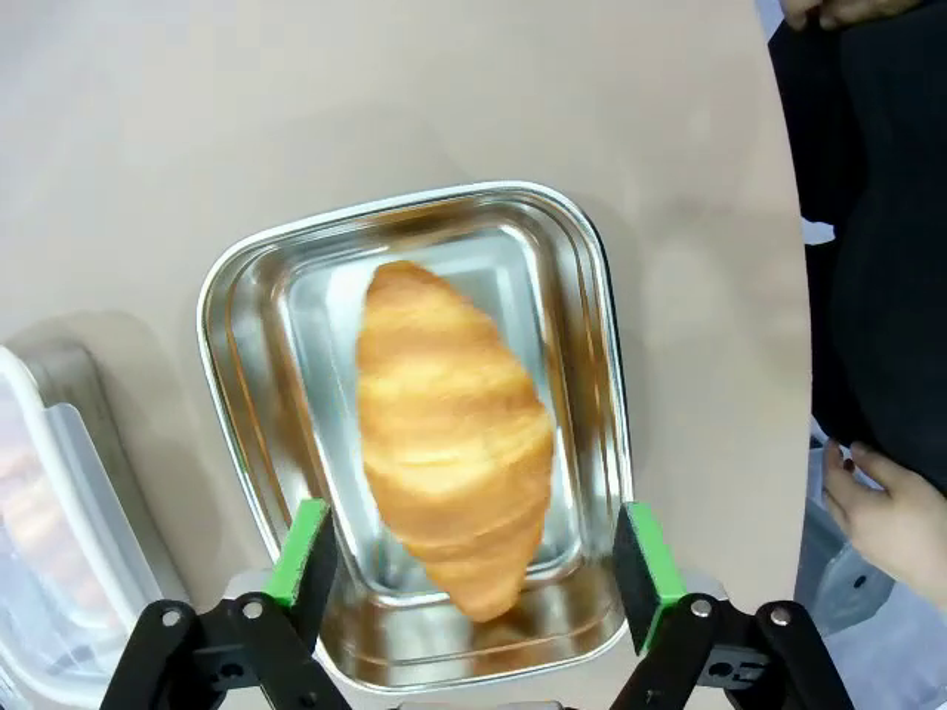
Q1. Estimate the camera-relative 3D coordinates of the bread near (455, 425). Units: millimetres. Axes: x right, y down, z forward.
A1. (-6, 19, 172)

